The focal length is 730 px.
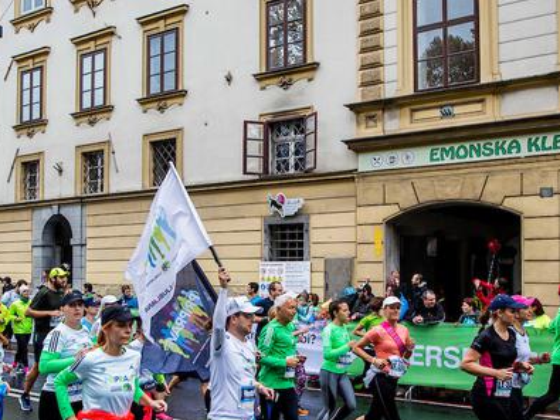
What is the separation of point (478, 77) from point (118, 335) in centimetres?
1280

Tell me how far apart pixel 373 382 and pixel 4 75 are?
2347 centimetres

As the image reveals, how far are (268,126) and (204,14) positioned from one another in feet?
13.7

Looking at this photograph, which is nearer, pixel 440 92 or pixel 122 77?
pixel 440 92

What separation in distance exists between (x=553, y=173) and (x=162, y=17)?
41.7 feet

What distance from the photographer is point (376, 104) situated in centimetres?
1705

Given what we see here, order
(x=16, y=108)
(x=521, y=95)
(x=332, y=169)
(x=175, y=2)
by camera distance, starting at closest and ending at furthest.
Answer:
1. (x=521, y=95)
2. (x=332, y=169)
3. (x=175, y=2)
4. (x=16, y=108)

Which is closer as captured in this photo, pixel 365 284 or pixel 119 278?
pixel 365 284

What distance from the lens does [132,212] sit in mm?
22288

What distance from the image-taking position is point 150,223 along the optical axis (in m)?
6.40

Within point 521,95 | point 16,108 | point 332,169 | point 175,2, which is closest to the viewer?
point 521,95

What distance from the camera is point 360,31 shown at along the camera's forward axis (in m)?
17.7

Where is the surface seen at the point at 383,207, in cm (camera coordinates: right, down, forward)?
(238, -4, 1687)

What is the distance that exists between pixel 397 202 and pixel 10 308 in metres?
8.63

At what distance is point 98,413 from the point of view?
471 cm

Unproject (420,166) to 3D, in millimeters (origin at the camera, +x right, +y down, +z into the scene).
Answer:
(3101, -946, 16316)

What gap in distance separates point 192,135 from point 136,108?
2588mm

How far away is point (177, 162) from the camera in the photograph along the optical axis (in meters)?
21.5

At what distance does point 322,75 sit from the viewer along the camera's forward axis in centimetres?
1844

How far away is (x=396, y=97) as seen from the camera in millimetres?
16758

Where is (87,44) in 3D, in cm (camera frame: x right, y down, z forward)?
(-639, -545, 2419)

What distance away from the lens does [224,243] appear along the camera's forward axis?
2002cm

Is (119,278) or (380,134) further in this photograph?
(119,278)
